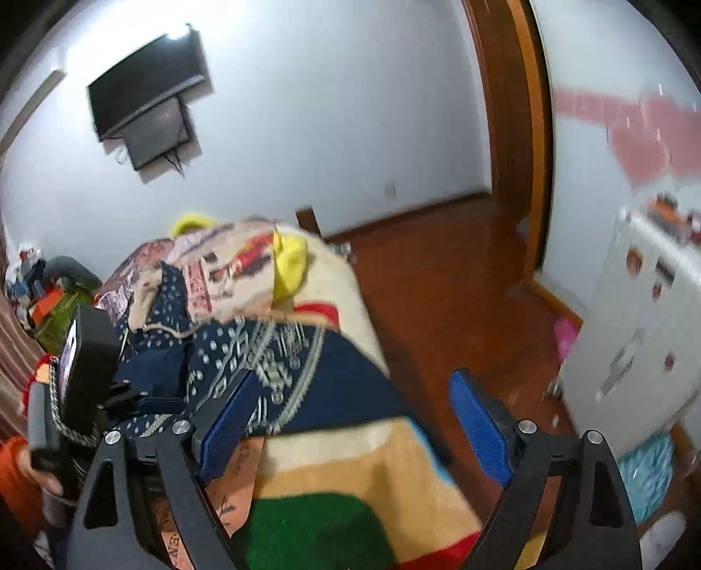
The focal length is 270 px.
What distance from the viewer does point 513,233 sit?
55.91 inches

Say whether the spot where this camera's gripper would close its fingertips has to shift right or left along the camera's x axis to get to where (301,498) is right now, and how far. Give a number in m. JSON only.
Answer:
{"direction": "left", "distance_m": 0.039}

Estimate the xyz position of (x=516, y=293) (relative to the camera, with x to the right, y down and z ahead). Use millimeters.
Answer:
(731, -8, 1046)

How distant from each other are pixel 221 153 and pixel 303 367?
1451 millimetres

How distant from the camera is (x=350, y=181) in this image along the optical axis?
5.157ft

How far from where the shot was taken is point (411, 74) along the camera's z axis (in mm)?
1241

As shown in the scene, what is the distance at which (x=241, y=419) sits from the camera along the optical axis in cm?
9.1

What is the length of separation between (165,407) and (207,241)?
56.9 cm

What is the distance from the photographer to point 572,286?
0.789 meters

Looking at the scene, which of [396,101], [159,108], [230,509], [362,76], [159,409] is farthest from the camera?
[396,101]

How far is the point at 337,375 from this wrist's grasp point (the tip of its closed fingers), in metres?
0.156

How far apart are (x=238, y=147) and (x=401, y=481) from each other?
1.590 m

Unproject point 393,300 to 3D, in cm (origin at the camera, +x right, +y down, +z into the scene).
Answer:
(18.3, 2.0, 121.5)

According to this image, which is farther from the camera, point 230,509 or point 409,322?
point 409,322

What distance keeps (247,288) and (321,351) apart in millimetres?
230

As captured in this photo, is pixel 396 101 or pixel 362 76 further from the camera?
pixel 396 101

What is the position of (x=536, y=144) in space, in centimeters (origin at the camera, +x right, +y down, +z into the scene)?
(62.9, -52.0, 65.7)

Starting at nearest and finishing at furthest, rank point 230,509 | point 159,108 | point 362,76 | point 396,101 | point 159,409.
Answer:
1. point 230,509
2. point 159,409
3. point 159,108
4. point 362,76
5. point 396,101

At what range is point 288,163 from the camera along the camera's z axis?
1392 millimetres

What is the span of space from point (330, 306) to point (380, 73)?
1542mm

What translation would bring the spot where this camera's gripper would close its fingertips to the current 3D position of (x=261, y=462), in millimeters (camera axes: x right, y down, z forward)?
(-79, 105, 58)

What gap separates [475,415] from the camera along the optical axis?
0.084 m

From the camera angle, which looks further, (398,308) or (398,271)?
(398,271)

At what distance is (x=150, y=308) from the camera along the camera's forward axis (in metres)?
0.425

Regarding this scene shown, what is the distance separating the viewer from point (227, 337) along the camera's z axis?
0.960 feet

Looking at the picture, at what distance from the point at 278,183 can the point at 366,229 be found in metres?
0.655

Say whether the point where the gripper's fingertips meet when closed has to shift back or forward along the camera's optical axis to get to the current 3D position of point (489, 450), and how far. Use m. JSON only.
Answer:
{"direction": "back", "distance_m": 0.058}
